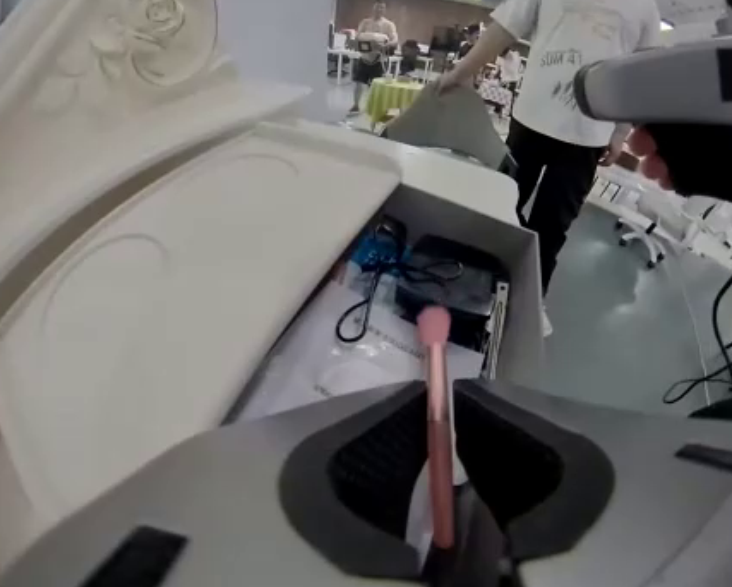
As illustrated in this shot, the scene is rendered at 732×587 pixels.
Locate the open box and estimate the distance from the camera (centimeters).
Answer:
(527, 266), 15.1 centimeters

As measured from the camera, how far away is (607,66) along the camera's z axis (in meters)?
0.044

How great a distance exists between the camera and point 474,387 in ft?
0.326

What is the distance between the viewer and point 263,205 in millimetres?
141

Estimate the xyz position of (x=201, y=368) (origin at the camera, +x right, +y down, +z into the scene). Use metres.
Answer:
(-0.059, 0.027, 0.089)

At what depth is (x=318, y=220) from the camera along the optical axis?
0.136 m

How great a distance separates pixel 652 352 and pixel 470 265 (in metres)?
1.673

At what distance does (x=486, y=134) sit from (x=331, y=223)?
956 millimetres

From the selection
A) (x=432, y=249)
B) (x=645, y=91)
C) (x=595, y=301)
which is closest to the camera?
(x=645, y=91)

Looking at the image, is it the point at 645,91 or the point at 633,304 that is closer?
the point at 645,91

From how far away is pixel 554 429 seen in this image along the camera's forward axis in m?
0.062

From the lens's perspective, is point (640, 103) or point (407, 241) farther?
point (407, 241)

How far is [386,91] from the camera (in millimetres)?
1970

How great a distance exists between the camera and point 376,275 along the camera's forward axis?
17.7 centimetres

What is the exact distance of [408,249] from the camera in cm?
18.9

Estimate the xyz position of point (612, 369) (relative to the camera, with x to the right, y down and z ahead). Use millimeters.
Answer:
(1132, 422, 876)

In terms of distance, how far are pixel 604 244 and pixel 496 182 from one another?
1.894 metres

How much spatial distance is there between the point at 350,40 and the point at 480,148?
3.762m

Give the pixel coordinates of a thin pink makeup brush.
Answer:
[436,421]
